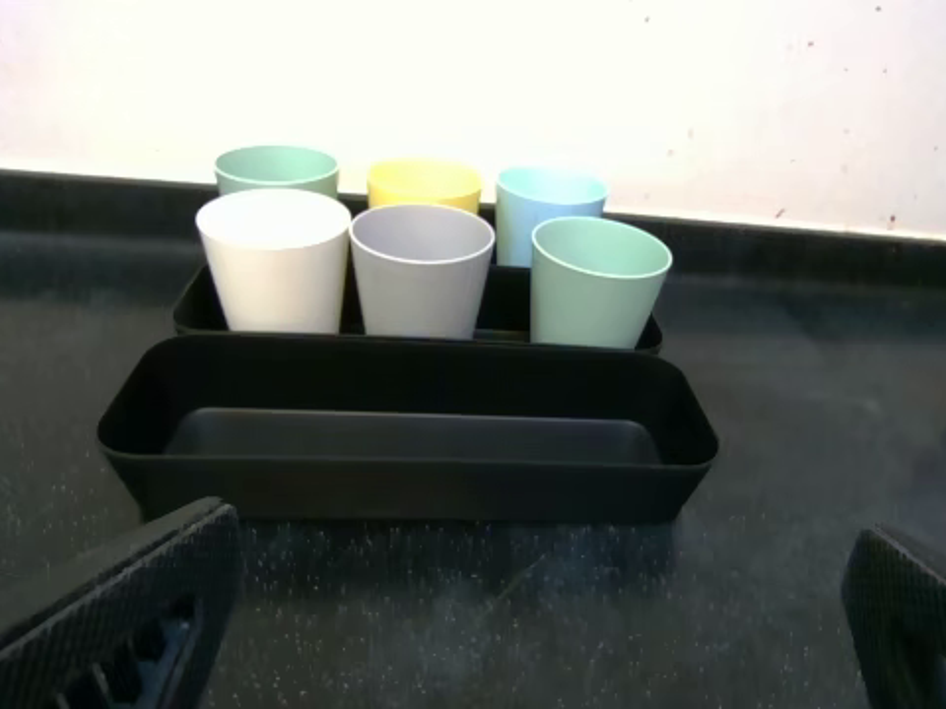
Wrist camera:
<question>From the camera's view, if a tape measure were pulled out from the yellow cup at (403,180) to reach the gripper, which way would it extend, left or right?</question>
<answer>right</answer>
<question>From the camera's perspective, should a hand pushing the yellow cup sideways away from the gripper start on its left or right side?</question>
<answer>right</answer>
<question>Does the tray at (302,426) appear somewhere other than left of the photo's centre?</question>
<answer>no</answer>
